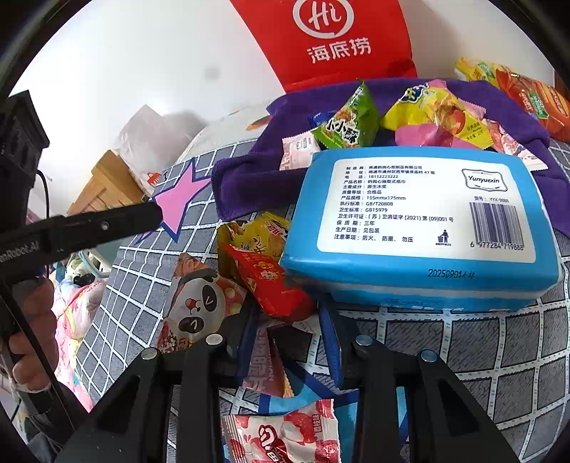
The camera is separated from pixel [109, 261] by 0.527 m.
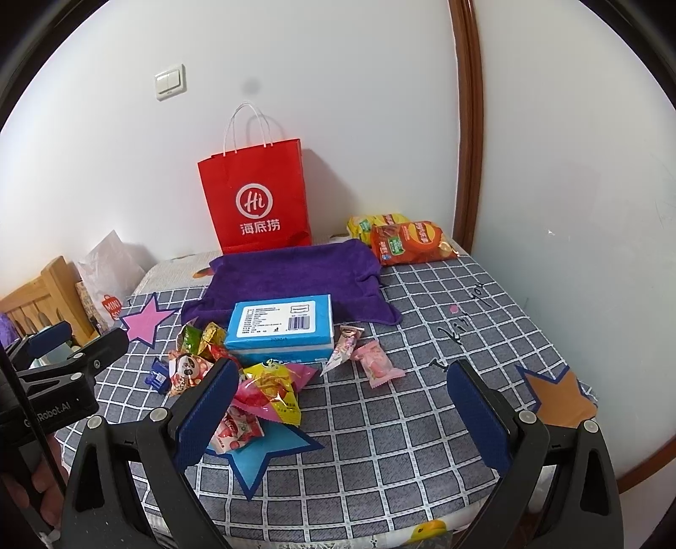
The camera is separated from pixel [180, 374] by 0.280 m.
